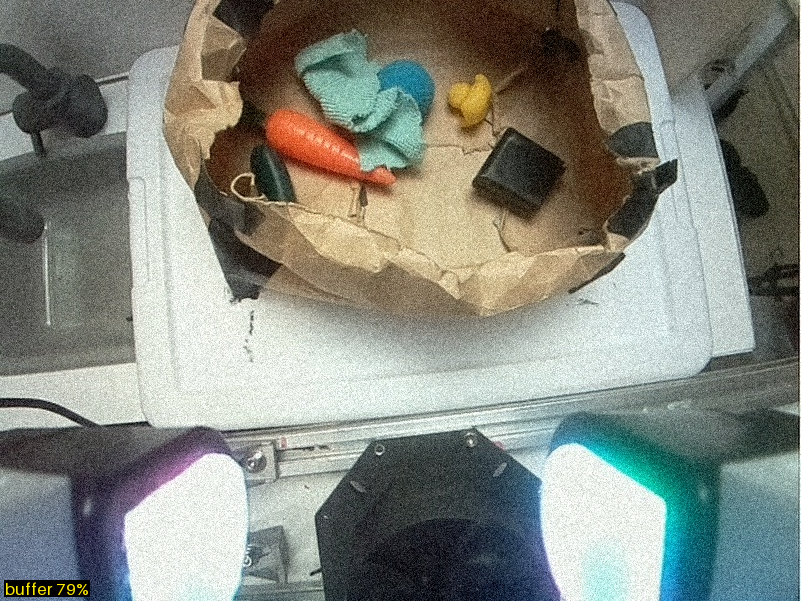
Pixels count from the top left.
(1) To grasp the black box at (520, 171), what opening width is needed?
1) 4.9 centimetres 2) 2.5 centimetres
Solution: 1
